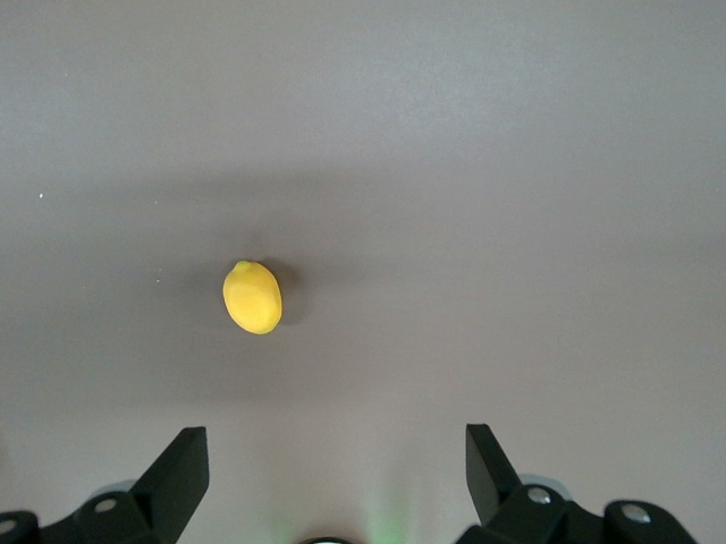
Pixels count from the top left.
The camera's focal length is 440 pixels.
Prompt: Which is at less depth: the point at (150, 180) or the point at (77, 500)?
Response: the point at (150, 180)

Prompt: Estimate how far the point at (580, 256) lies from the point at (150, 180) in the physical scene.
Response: 52.3 centimeters

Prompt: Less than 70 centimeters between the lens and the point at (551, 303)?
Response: yes

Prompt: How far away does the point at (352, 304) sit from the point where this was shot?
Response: 55.8 centimeters

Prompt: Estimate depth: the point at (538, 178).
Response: 51.0 centimeters

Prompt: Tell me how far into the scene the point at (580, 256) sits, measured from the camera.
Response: 54.1 centimeters

